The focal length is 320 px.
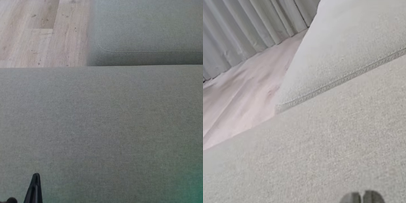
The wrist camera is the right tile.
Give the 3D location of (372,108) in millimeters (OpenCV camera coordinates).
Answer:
(66, 6, 315)

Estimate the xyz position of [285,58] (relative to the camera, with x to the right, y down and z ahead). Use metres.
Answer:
(-0.148, -0.351, 2.957)

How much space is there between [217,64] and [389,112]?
4062mm

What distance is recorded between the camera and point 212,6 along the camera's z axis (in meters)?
3.94

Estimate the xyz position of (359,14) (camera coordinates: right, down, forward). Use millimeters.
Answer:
(140, -214, 855)

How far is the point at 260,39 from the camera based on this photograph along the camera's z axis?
4.00m

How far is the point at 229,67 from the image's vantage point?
4.17 metres

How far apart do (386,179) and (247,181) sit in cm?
15.4

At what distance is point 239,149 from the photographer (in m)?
0.42

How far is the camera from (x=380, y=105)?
0.32 m

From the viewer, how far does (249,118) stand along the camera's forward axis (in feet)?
6.54

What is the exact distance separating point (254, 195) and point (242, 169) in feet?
0.23

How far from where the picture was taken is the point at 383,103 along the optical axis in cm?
31.6

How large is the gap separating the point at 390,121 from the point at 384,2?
632 mm

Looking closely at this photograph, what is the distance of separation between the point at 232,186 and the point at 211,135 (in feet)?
5.99

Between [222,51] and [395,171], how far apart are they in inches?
159.96

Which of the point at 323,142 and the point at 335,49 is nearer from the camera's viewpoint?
the point at 323,142

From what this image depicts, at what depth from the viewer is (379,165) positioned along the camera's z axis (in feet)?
0.76

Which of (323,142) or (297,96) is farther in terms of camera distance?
(297,96)

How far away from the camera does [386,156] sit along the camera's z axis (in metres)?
0.24
